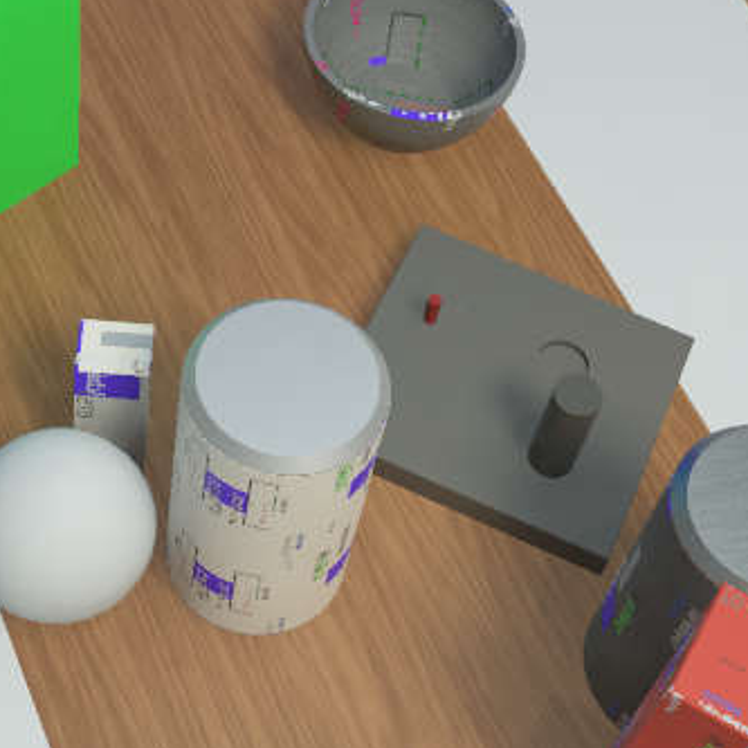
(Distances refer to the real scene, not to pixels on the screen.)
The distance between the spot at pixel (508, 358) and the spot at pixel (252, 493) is 0.18m.
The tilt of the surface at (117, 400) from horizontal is 90 degrees.
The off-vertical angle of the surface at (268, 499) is 0 degrees.
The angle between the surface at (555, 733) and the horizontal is 0 degrees.
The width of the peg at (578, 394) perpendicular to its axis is 0.02m.
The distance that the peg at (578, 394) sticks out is 0.04m.
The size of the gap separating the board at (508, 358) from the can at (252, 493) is 0.02m.
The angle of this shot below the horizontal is 56 degrees.
